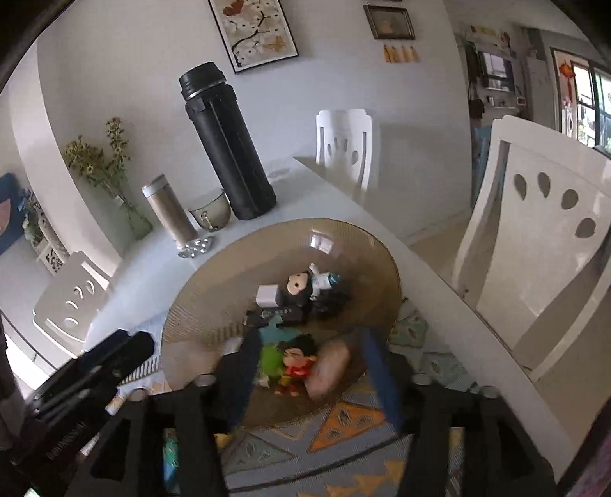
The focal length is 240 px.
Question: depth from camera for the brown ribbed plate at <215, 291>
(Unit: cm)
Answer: 30.8 cm

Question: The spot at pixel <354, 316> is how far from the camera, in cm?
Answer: 24.6 cm

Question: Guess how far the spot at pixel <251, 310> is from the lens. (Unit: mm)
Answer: 303 mm

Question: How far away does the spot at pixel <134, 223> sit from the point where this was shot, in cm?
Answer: 80.4 cm

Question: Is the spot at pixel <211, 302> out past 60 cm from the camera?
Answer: no

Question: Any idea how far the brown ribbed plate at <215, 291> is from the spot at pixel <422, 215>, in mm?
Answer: 1331 mm

